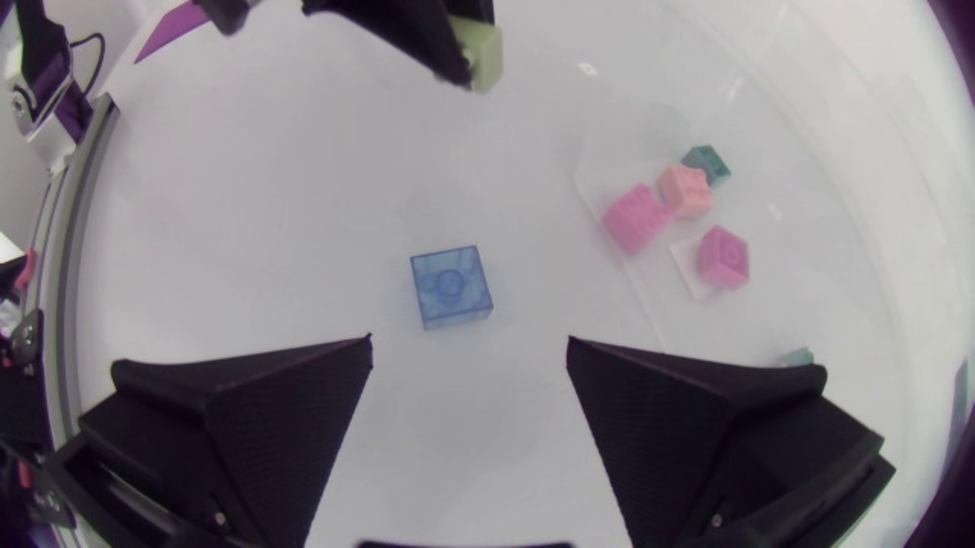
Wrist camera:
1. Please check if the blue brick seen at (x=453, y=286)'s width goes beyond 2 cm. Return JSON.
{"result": true}
